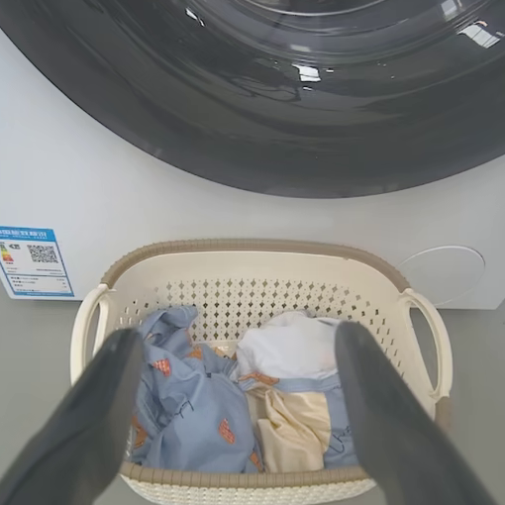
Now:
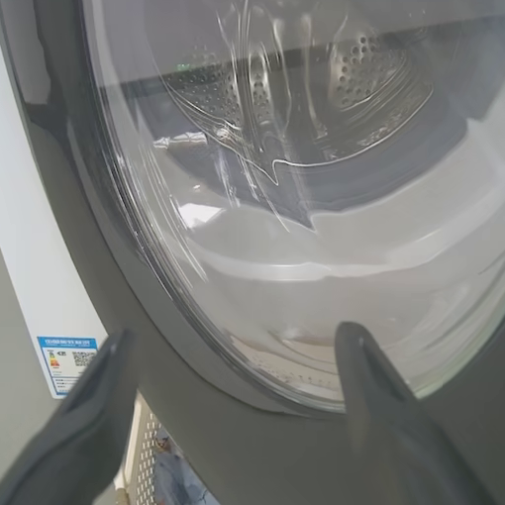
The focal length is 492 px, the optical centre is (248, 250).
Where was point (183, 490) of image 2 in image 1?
[159, 403]
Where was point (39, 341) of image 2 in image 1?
out of view
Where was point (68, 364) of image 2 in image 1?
[24, 260]
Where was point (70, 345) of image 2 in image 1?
[24, 236]
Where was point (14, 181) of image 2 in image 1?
out of view
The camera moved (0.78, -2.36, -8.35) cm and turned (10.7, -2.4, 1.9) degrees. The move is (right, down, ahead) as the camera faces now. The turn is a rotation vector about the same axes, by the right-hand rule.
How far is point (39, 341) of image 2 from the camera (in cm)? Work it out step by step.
In image 1: out of view, so can't triangulate
Depth by eye ≈ 55.2 cm
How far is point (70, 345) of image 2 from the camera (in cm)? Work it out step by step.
In image 1: (24, 236)
Lens distortion: small
With the camera's turn undone = (24, 236) rotated by (-10.7, 2.4, -1.9) degrees = (47, 335)
Parallax in x = 47 - 70 = -23 px
Pixels from centre = 47 - 248 = -201 px
Depth = (focal length * move right - pixels from centre * move ahead) / parallax = (492 * 0.78 - (-201) * (-8.35)) / (-23) = (383.76 - 1678.35) / (-23) = -1294.59 / (-23) = 56.3 cm
